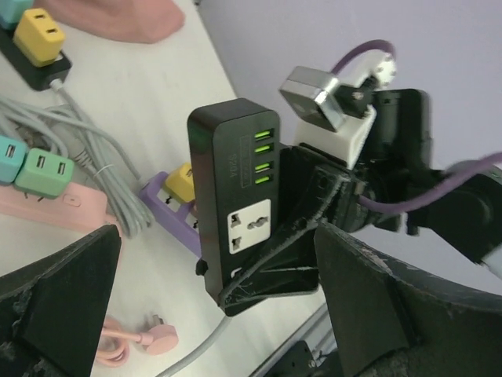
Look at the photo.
Should the robot shift its gripper right or left to close the space between the gripper and the yellow plug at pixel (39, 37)?
Answer:
Left.
If the gripper moves 0.6 m forward, will its fingertips overshoot the yellow plug?
Answer:
Yes.
